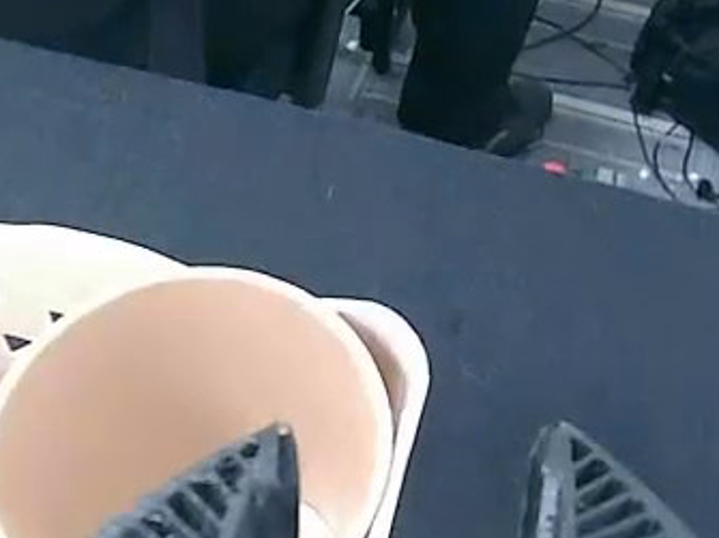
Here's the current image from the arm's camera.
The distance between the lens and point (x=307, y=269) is 377 millimeters.
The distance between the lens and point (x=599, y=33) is 1259 millimeters.
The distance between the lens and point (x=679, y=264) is 381 millimeters.
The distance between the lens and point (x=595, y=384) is 354 millimeters.
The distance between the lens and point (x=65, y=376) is 187 millimeters.
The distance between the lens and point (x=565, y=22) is 1268 millimeters.
